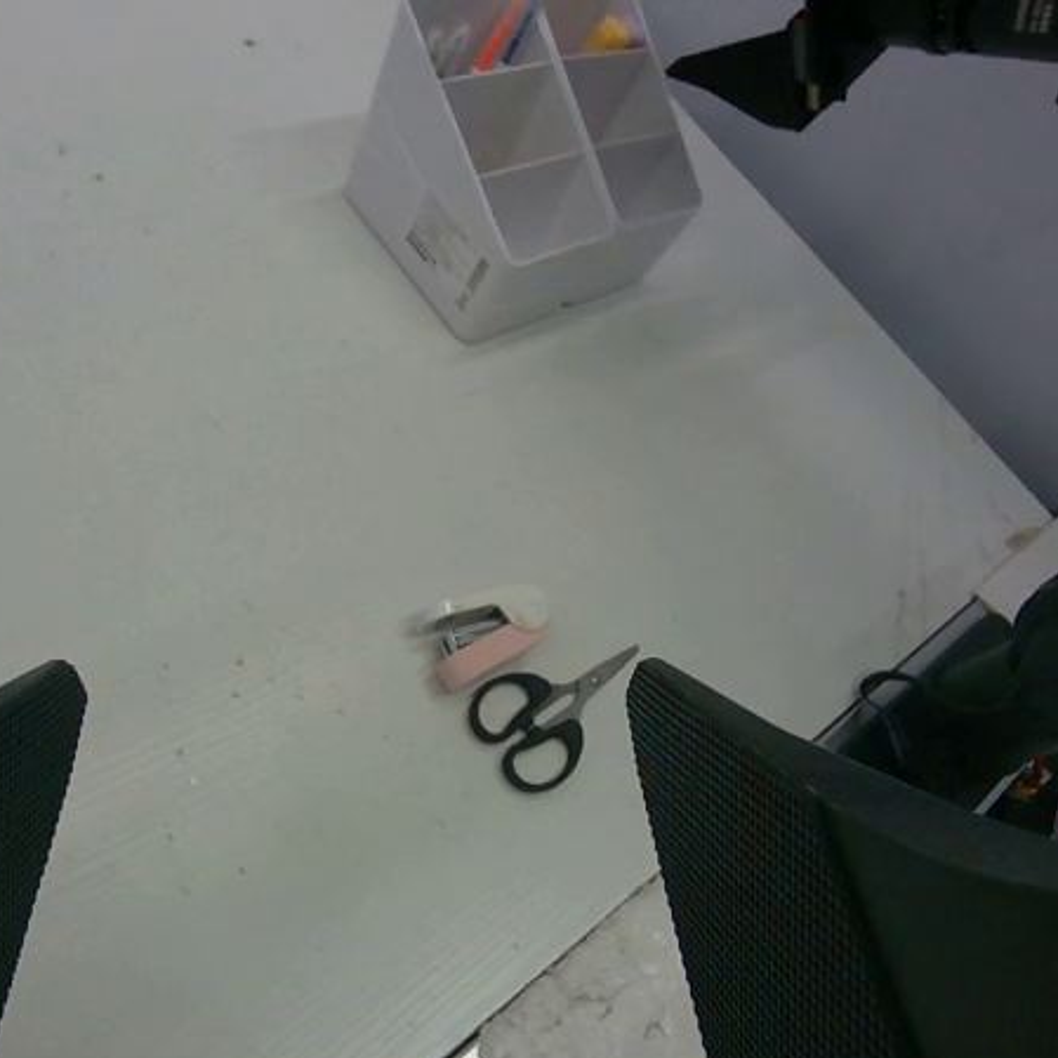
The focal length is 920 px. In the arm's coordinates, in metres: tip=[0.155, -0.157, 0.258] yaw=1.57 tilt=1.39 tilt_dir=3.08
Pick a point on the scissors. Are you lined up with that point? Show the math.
Scissors: at (559, 729)
Where the gripper would land, going straight down: (168, 957)
Offset right in the image ≈ 0.177 m
Offset up in the image ≈ 0.113 m
Image right, in the arm's axes = (cos(yaw), sin(yaw)) = (cos(1.57), sin(1.57)) = (0.001, 1.000)
Image up, in the arm's axes = (-sin(yaw), cos(yaw)) = (-1.000, 0.001)
Move = offset right × image right + offset up × image up = 0.177 × (0.001, 1.000) + 0.113 × (-1.000, 0.001) = (-0.113, 0.177) m
Target = tip + move = (0.155, -0.157) + (-0.113, 0.177) = (0.042, 0.020) m
Length of the move = √((-0.113)² + 0.177²) = 0.210 m
Lined up (within 0.02 m)? 0.210 ≥ 0.02, so no
